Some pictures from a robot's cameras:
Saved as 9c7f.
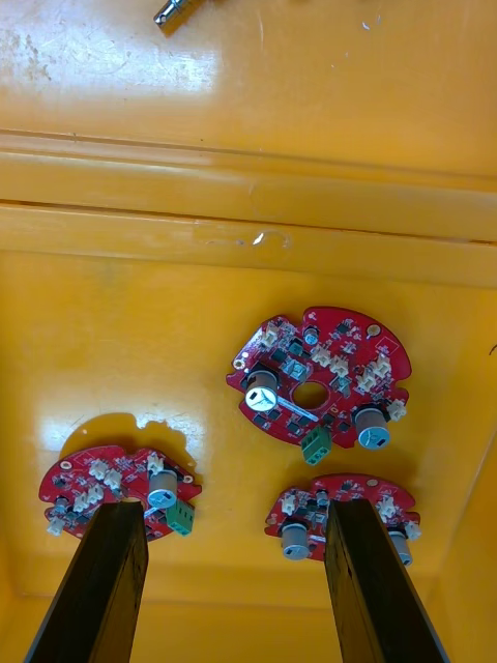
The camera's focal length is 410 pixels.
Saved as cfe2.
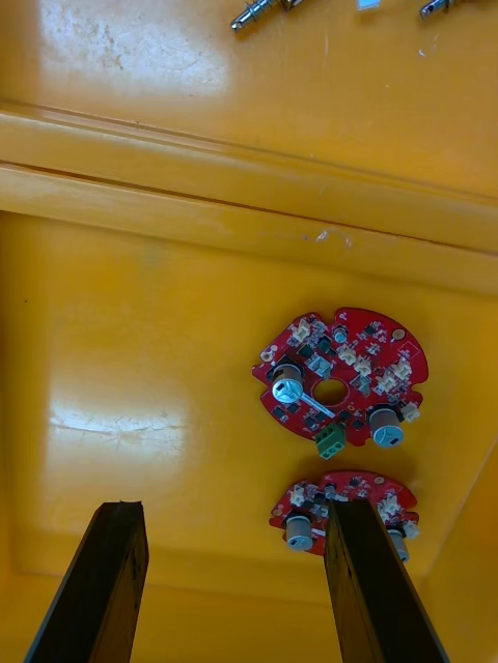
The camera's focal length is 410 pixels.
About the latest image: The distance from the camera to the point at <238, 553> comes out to 11 inches.
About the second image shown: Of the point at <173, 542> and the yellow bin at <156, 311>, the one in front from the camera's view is the yellow bin at <156, 311>.
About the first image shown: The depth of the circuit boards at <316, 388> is 9 inches.
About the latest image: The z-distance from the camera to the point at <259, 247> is 6 inches.
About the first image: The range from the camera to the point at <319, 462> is 10 inches.
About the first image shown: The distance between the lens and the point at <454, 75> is 7 inches.
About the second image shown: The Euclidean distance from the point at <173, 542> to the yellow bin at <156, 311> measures 7 inches.
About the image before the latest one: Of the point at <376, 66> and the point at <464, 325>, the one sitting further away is the point at <464, 325>.
